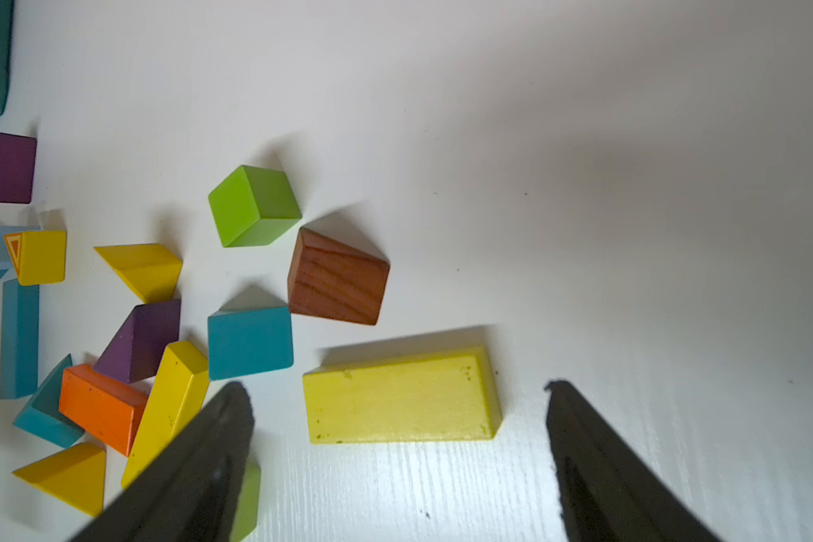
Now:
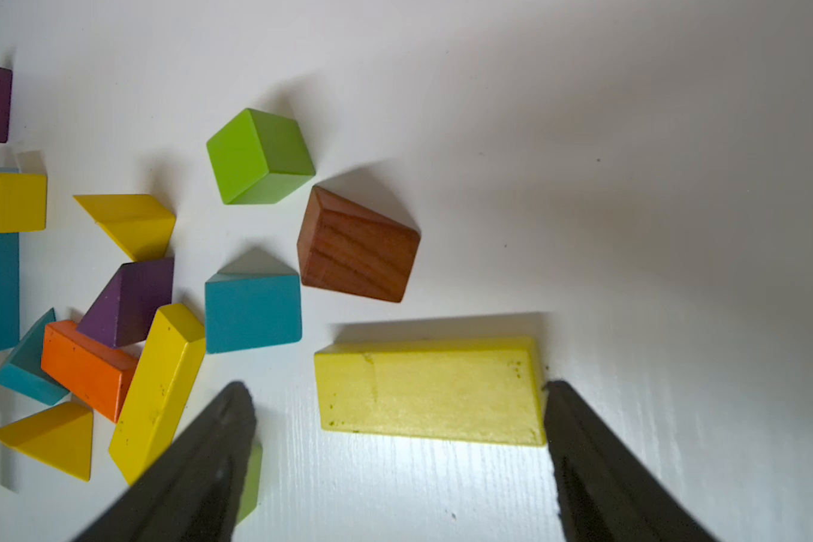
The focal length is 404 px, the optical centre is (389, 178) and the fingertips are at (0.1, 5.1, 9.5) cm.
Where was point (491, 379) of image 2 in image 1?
[448, 383]
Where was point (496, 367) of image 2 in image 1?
[451, 372]
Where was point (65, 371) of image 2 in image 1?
[81, 411]
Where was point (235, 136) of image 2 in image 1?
[232, 188]
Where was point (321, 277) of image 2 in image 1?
[305, 305]
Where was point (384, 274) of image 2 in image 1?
[359, 300]
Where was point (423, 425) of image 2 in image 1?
[395, 430]
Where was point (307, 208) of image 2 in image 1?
[295, 248]
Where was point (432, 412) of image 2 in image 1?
[402, 417]
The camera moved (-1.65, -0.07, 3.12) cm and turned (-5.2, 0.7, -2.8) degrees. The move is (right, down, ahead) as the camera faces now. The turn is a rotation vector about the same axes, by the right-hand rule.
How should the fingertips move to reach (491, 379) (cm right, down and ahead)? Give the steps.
Same point in image 1: (448, 383)
Lens distortion: small
Without the rotation = (448, 383) rotated by (5.2, -0.7, 2.8) degrees = (432, 341)
Shift in x = 432 − 491 = -59 px
Pixels from centre = 432 − 389 = 43 px
Depth = (focal length × move right − pixels from centre × move ahead) / shift = (404 × (-1.65) − 43 × 3.12) / (-59) = (-666.6 − 134.16) / (-59) = -800.76 / (-59) = 13.6 cm
Right of the camera ≈ 3.4 cm
Down from the camera ≈ 6.3 cm
Offset = (right, down, depth) − fingertips = (3.4, 6.3, 13.6) − (0.1, 5.1, 9.5) = (3.3, 1.2, 4.1) cm
Between the fingers? no
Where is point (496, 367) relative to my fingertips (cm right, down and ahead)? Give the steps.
Same point in image 1: (451, 372)
Lens distortion: small
Without the rotation = (451, 372) rotated by (5.2, -0.7, 2.8) degrees = (435, 331)
Shift in x = 435 − 496 = -61 px
Pixels from centre = 435 − 389 = 46 px
Depth = (focal length × move right − pixels from centre × move ahead) / shift = (404 × (-1.65) − 46 × 3.12) / (-61) = (-666.6 − 143.52) / (-61) = -810.12 / (-61) = 13.3 cm
Right of the camera ≈ 3.5 cm
Down from the camera ≈ 5.8 cm
Offset = (right, down, depth) − fingertips = (3.5, 5.8, 13.3) − (0.1, 5.1, 9.5) = (3.4, 0.7, 3.8) cm
Between the fingers? no
